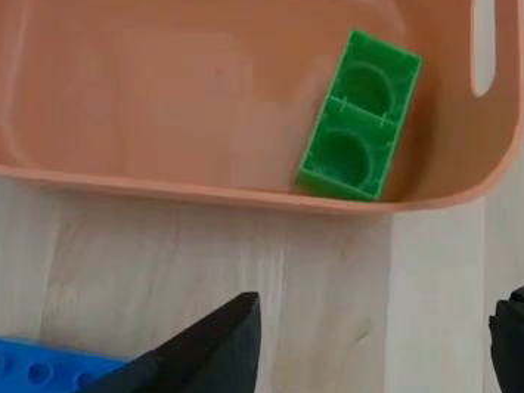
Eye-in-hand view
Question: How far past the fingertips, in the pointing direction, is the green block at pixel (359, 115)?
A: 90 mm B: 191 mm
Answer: A

